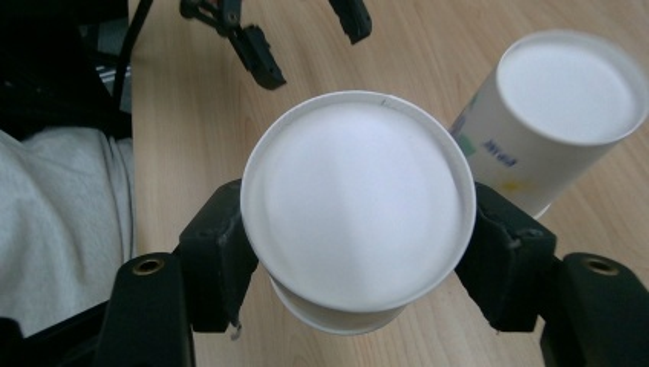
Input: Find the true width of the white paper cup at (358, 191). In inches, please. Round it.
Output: About 2 inches across.
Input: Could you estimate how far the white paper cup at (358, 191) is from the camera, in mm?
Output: Somewhere near 79 millimeters.
